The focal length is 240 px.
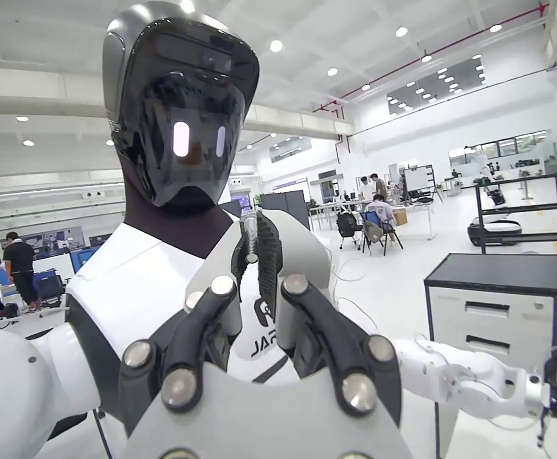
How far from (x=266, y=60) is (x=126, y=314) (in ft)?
19.650

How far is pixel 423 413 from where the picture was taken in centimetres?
116.9

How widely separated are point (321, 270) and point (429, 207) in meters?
5.627

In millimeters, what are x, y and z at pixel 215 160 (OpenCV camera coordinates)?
(-83, -84, 295)

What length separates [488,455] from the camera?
45.8 centimetres

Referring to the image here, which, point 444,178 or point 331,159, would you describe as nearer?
point 444,178

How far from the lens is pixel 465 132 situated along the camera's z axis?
564.2 cm

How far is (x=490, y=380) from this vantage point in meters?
0.383

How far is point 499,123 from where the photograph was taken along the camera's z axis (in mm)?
5173

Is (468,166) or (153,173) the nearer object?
(153,173)

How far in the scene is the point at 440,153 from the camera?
6043 mm

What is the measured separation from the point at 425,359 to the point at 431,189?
5.835 metres

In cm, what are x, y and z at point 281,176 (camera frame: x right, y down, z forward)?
(-1.9, -150.8, 691.7)

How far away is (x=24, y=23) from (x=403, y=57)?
23.209ft

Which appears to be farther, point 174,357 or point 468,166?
point 468,166

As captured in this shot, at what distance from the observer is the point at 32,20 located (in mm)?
2765

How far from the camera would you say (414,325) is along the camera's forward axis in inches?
81.79

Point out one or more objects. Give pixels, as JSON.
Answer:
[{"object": "small threaded metal bolt", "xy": [248, 232]}]
